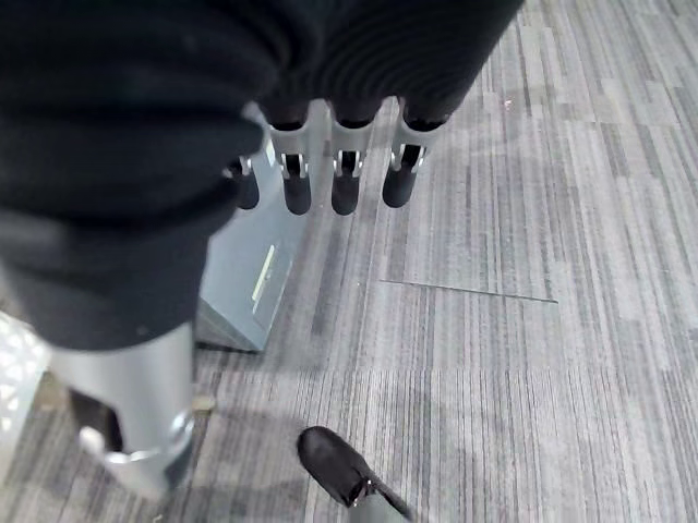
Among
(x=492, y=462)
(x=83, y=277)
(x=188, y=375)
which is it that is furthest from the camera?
(x=492, y=462)

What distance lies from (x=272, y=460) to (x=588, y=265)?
2.093ft

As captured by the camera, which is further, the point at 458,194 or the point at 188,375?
the point at 458,194

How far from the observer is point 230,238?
0.405 meters

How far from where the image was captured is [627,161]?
2.374 feet

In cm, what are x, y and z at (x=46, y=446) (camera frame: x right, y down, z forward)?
(-47.5, 26.7, 54.8)

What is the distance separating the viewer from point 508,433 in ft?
1.711

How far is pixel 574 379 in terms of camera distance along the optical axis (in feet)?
1.795

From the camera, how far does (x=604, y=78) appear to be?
0.844 metres

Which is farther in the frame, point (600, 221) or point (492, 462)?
point (600, 221)

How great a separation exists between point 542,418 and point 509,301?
0.630ft

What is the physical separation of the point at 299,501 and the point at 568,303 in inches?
21.41

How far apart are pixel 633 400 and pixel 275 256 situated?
0.611 m

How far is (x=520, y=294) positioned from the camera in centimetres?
60.5

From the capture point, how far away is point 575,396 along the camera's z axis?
1.764 feet

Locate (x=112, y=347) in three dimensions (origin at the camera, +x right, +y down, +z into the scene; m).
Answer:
(-0.052, 0.015, 0.079)

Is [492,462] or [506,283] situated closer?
[492,462]

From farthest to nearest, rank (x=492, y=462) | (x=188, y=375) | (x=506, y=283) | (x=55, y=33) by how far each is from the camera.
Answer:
(x=506, y=283) > (x=492, y=462) > (x=188, y=375) > (x=55, y=33)

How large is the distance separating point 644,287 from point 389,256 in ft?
1.460

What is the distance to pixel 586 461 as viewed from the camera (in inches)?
19.82

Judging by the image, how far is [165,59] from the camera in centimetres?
5.0

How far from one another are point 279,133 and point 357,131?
1.36 inches

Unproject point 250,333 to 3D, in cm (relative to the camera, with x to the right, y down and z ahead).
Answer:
(-13.8, 8.1, 51.8)
